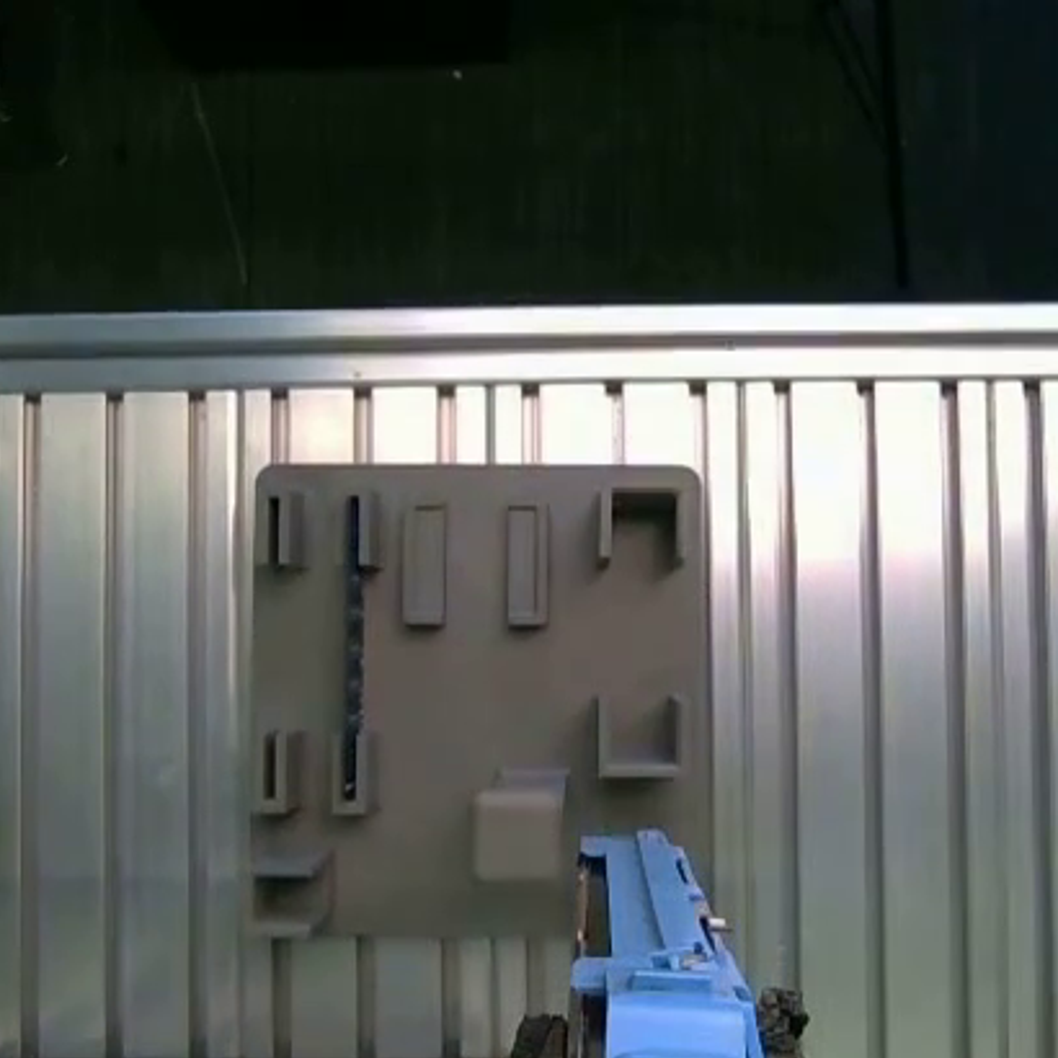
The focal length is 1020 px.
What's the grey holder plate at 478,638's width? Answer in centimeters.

About 20.9 cm

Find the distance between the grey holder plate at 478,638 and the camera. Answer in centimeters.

About 46.8 cm

